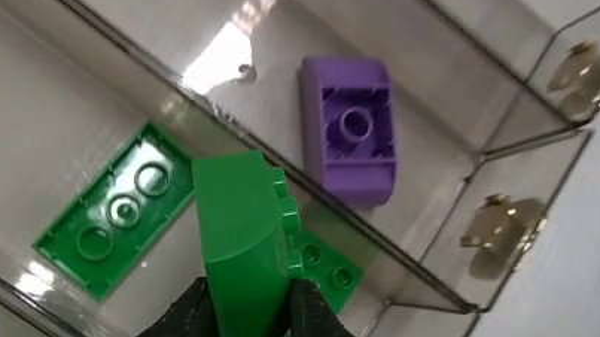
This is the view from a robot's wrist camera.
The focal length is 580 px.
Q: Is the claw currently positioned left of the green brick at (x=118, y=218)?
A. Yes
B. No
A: B
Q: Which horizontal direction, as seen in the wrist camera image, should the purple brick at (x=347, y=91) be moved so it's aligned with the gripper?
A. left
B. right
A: A
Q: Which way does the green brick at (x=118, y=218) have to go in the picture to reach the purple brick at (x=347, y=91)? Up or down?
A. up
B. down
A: A
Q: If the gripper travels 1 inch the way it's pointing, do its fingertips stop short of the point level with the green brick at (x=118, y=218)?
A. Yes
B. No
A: A
